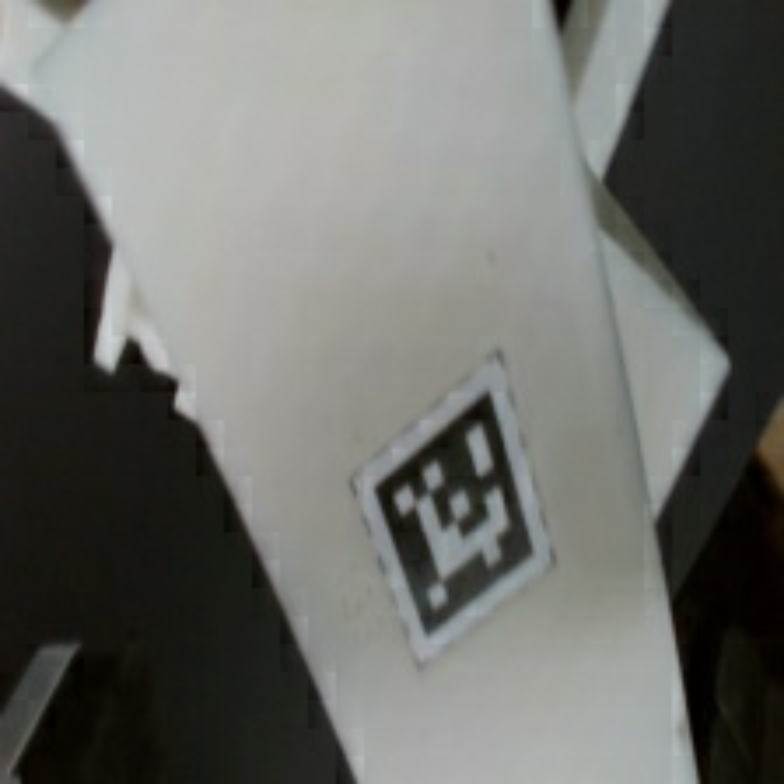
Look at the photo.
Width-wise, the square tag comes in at 24 millimetres.
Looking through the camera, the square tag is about 85 millimetres away.
